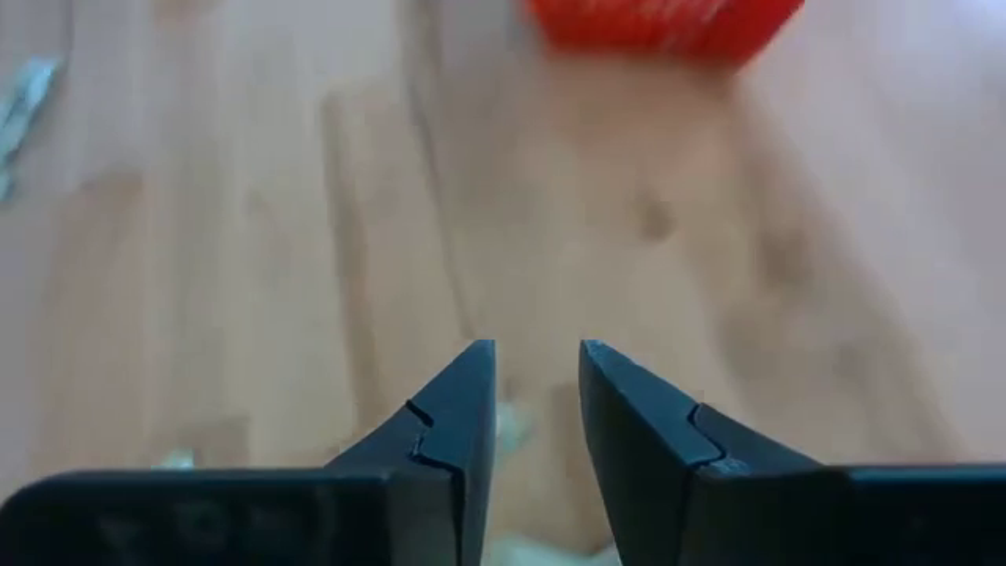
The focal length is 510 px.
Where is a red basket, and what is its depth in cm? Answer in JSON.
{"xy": [708, 30], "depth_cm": 19.4}
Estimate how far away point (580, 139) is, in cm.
21.1
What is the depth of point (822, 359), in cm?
17.1
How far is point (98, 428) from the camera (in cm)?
19.9
